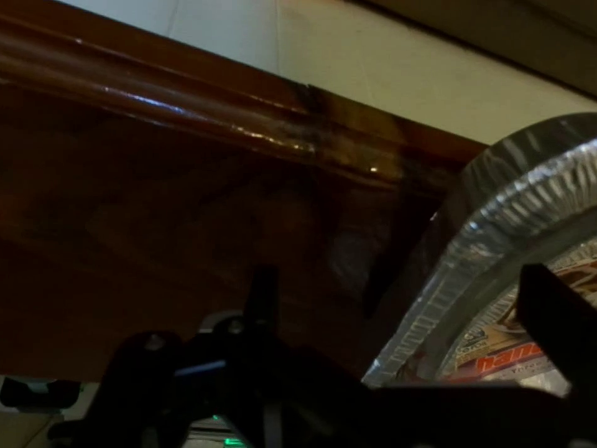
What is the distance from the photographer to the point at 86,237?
0.22 m

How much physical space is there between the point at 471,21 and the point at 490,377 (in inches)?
16.56

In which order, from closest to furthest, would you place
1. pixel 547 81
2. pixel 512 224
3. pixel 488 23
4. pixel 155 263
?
1. pixel 512 224
2. pixel 155 263
3. pixel 488 23
4. pixel 547 81

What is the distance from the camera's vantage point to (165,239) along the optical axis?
0.22m

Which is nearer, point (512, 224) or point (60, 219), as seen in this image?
point (512, 224)

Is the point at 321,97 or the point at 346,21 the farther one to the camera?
the point at 346,21

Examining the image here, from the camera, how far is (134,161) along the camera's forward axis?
0.601 feet

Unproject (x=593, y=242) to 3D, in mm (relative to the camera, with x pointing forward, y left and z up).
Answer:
(160, -106, -7)

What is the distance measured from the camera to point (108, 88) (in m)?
0.16

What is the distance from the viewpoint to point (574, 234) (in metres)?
0.16

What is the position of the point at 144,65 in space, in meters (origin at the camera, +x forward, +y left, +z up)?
(0.168, 0.056, 0.057)

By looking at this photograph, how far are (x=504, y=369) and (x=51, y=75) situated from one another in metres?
0.27

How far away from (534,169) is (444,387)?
0.05 meters

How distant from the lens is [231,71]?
18.3 cm

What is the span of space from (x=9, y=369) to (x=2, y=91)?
0.773 feet

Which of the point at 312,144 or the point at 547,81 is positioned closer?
the point at 312,144

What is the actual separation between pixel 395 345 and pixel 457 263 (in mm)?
48

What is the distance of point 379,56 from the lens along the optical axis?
0.46 m

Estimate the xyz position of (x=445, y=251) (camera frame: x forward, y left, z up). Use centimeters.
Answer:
(12.4, -4.0, -0.8)

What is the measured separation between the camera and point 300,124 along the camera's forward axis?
188 mm

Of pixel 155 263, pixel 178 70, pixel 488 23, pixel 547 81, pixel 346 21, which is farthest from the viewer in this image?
pixel 547 81

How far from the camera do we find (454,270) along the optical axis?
12.6cm

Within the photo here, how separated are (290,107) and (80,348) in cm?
22.0
